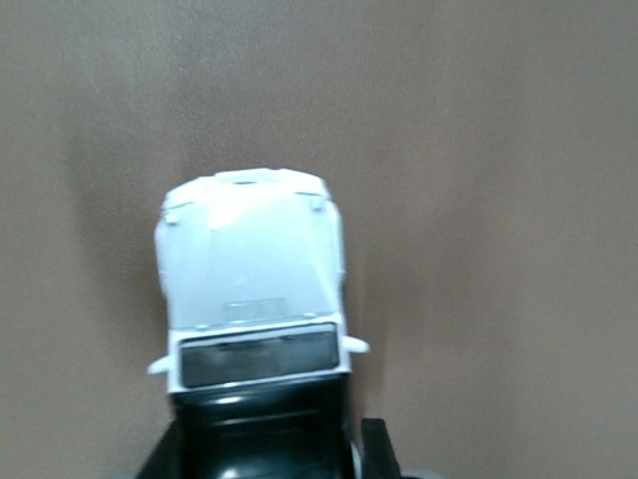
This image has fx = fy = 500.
- depth to the white jeep toy at (252, 273): 13 cm
